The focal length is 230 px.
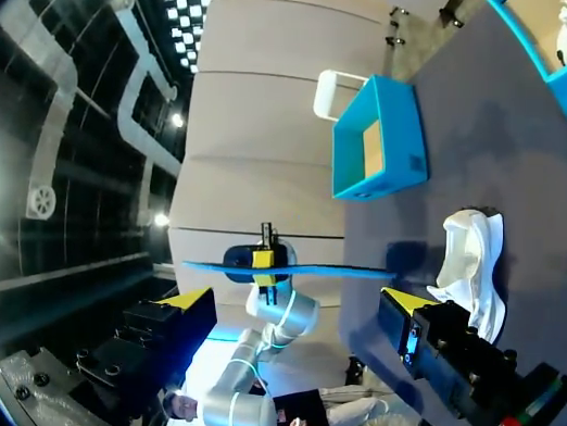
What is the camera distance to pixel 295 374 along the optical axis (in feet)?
6.30

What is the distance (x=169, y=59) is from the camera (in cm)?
405.5

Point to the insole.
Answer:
(282, 267)

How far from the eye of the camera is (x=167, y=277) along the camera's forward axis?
596.1 centimetres

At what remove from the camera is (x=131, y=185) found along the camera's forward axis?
16.036ft

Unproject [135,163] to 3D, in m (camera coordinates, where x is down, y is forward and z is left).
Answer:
(-1.222, 4.842, 3.789)

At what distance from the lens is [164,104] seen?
5048 mm

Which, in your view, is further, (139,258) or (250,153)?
(139,258)

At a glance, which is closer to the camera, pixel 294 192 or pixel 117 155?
pixel 294 192

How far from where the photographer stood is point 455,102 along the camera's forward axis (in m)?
0.38

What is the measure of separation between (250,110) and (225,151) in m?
0.43

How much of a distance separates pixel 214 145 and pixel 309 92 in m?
0.98

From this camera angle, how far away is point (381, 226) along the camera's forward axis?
72.8 cm

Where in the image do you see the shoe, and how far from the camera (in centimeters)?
[471, 257], 31.6 centimeters

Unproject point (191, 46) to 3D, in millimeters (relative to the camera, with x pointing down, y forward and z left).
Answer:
(-3591, 3711, 2072)

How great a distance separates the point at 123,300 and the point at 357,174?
6.23 metres

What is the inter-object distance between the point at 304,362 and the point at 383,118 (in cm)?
229.4

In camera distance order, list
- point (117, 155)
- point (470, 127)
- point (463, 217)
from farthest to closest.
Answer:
point (117, 155), point (470, 127), point (463, 217)

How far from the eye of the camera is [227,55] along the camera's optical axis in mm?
1679
